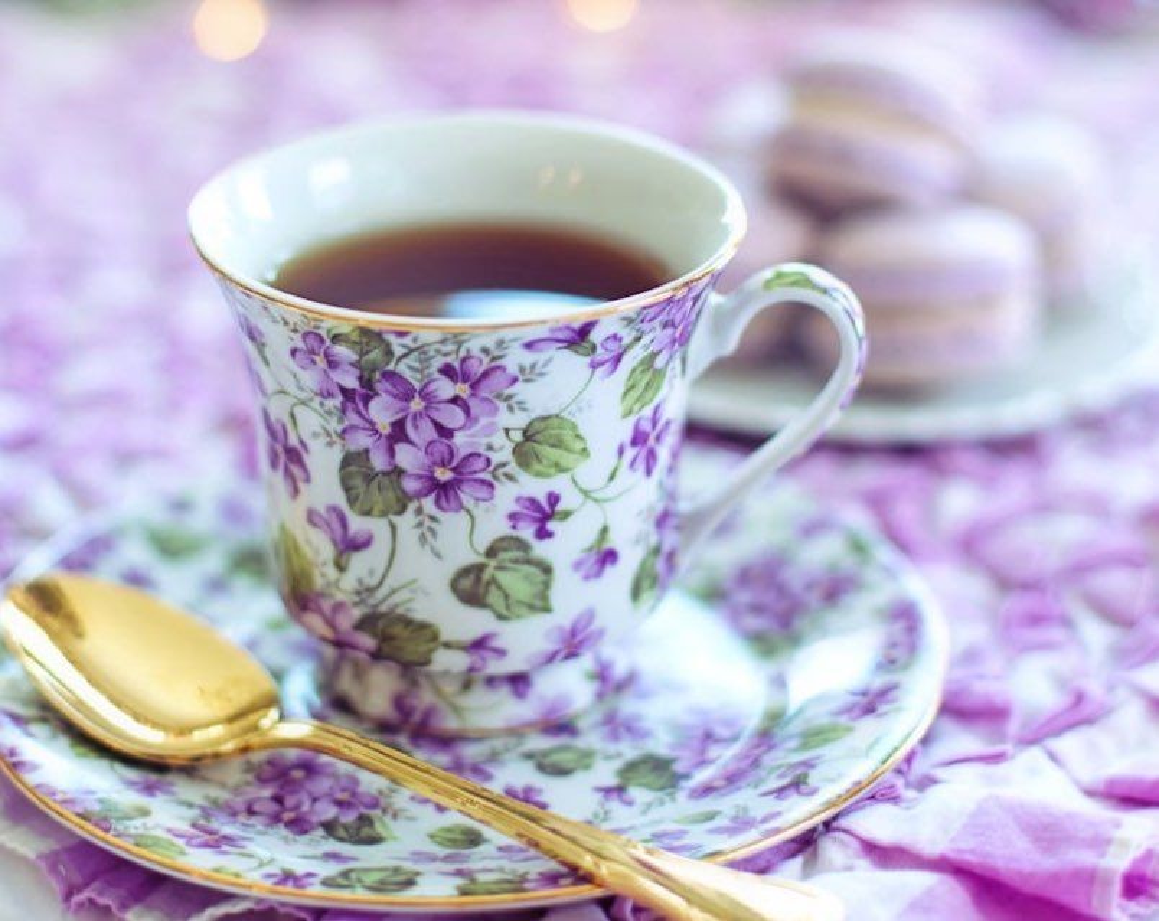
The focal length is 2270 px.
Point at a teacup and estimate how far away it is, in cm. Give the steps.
Location: (541, 412)
Opposite edges: (449, 730), (529, 118)
Apparent size = √((529 − 449)² + (730 − 118)²) = 617 px
True size ≈ 9.0 cm
Depth = focal length × true size / apparent size = 2270 × 9.0 / 617 = 33.1 cm
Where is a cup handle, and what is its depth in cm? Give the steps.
Location: (822, 404)
Opposite edges: (686, 557), (813, 265)
Apparent size = √((813 − 686)² + (557 − 265)²) = 318 px
True size ≈ 4.7 cm
Depth = focal length × true size / apparent size = 2270 × 4.7 / 318 = 33.6 cm
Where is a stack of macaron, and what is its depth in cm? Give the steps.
Location: (931, 206)
Opposite edges: (810, 45), (1032, 348)
Apparent size = √((1032 − 810)² + (348 − 45)²) = 376 px
True size ≈ 7.6 cm
Depth = focal length × true size / apparent size = 2270 × 7.6 / 376 = 45.9 cm
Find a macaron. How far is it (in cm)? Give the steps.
Location: (936, 293)
Opposite edges: (803, 325), (1040, 290)
Apparent size = √((1040 − 803)² + (325 − 290)²) = 240 px
True size ≈ 4.7 cm
Depth = focal length × true size / apparent size = 2270 × 4.7 / 240 = 44.5 cm
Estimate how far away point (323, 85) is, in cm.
60.4
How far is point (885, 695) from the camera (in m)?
0.330
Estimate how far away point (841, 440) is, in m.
0.428
